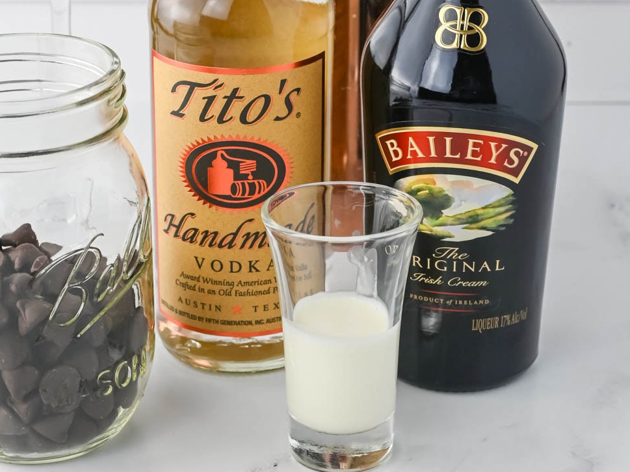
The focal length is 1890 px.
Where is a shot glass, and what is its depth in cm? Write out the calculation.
Location: (341, 314)
Edges: (341, 181), (341, 471)
Span in pixels = 471 - 181 = 290 px
Actual span ≈ 9.3 cm
Depth = focal length * actual span / span in pixels = 1890 * 9.3 / 290 = 60.6 cm
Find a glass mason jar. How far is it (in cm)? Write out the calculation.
Location: (27, 246)
Edges: (13, 36), (41, 459)
Span in pixels = sqrt((41 - 13)^2 + (459 - 36)^2) = 424 px
Actual span ≈ 13.6 cm
Depth = focal length * actual span / span in pixels = 1890 * 13.6 / 424 = 60.6 cm
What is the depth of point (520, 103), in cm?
61.3
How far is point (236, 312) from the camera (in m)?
0.655
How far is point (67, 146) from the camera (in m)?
0.599
